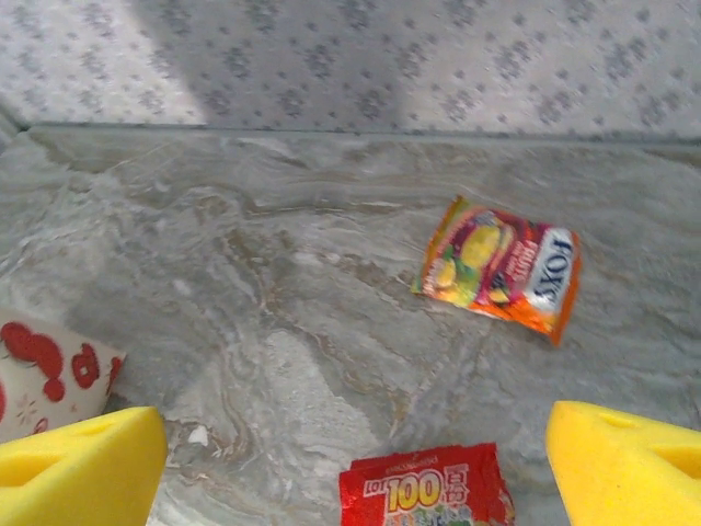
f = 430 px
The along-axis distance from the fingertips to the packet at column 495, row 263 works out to 0.317 meters.
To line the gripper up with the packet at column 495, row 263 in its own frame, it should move 0.144 meters right and 0.110 meters down.
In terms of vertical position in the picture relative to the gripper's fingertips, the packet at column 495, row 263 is further up.
